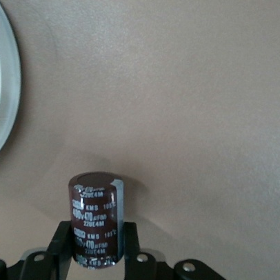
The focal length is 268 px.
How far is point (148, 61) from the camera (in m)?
0.157
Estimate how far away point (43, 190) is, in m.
0.182
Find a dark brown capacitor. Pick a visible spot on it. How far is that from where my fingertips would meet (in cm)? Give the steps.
Where the fingertips would meet: at (96, 246), depth ~ 16.4 cm
Dark brown capacitor: at (96, 218), depth ~ 13.7 cm
Ahead = object depth - fingertip depth = 13.7 - 16.4 = -2.7 cm
Right of the fingertips ~ 0.1 cm
Down from the fingertips ~ -2.5 cm
Distance = sqrt(ahead**2 + right**2 + down**2) = sqrt((-2.7)**2 + 0.1**2 + (-2.5)**2) = 3.7 cm
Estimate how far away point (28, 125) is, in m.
0.176
